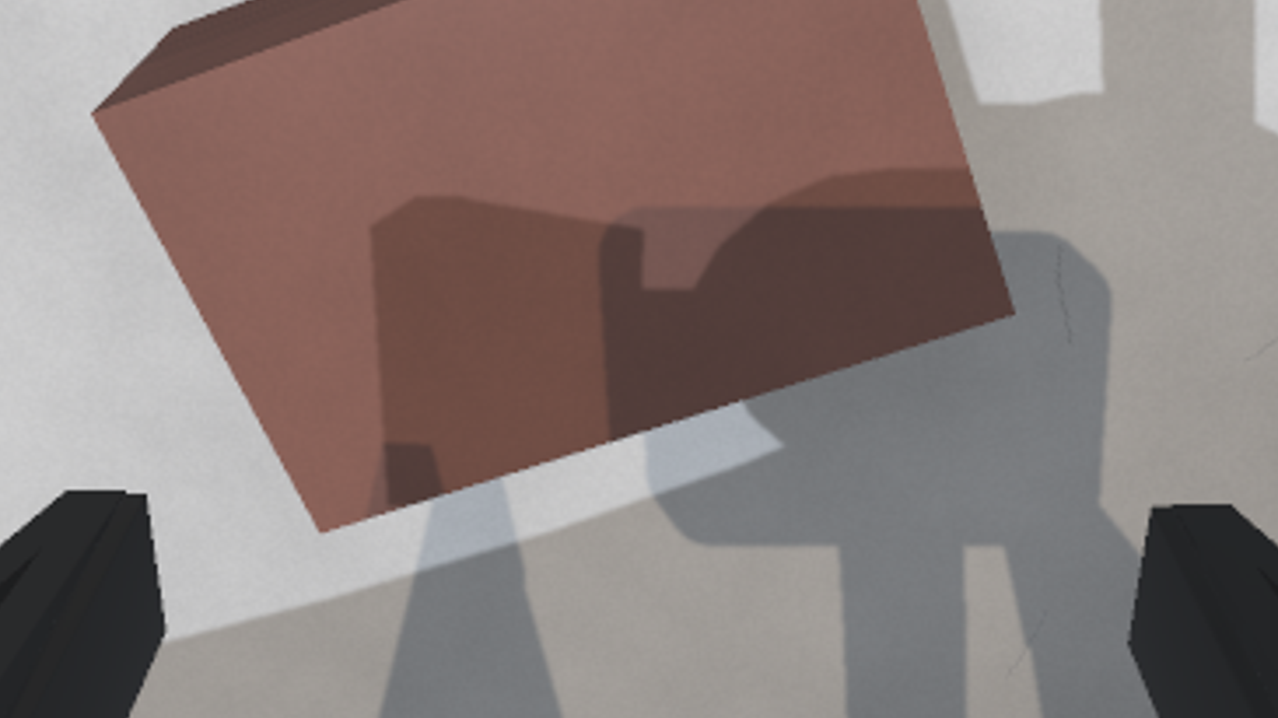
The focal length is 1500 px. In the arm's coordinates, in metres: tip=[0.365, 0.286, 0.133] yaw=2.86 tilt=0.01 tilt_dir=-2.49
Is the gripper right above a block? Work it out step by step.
Block: pixel (565, 166)
Where the gripper would land: (647, 173)
Gap right in the picture ~ -0.009 m
Gap up in the picture ~ 0.001 m
Picture right, in the arm's axes = (cos(yaw), sin(yaw)) = (cos(2.86), sin(2.86)) = (-0.961, 0.278)
Picture up, in the arm's axes = (-sin(yaw), cos(yaw)) = (-0.278, -0.961)
Move = gap right * picture right + gap up * picture up = -0.009 * (-0.961, 0.278) + 0.001 * (-0.278, -0.961) = (0.008, -0.003) m
New position = tip + move = (0.365, 0.286) + (0.008, -0.003) = (0.373, 0.283) m
Distance to move = sqrt(0.008**2 + (-0.003)**2) = 0.009 m
Lined up (within 0.02 m)? 0.009 < 0.02, so yes
